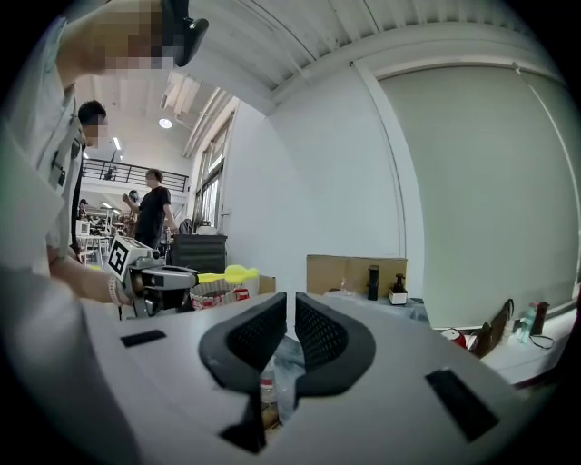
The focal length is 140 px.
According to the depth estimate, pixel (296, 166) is 43.5 in from the camera.
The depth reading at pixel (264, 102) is 50.2 in.
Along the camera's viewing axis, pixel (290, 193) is 44.1 in out.
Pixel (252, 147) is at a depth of 63.1 in.
